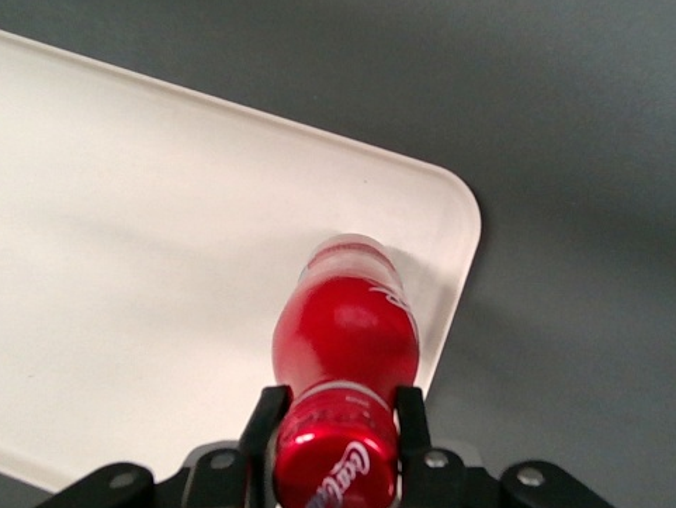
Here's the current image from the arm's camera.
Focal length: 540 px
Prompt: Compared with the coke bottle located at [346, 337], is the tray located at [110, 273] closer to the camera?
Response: No.

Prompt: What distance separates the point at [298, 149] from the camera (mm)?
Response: 327 millimeters.

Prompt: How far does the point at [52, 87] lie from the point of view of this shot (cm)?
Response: 34.7 centimeters.

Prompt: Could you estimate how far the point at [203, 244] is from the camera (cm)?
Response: 34.1 centimeters.

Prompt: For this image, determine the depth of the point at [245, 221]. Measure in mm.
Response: 336 millimeters.

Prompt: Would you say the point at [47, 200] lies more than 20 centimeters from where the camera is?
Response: Yes.

